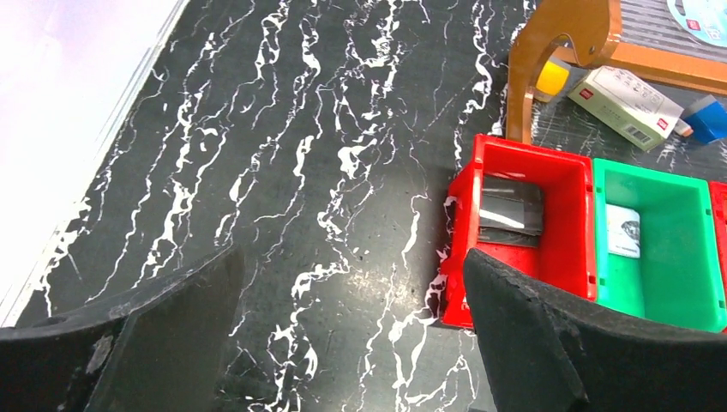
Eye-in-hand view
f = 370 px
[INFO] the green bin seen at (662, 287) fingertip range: 40.3 centimetres
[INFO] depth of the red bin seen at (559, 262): 36.8 centimetres
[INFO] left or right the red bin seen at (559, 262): Right
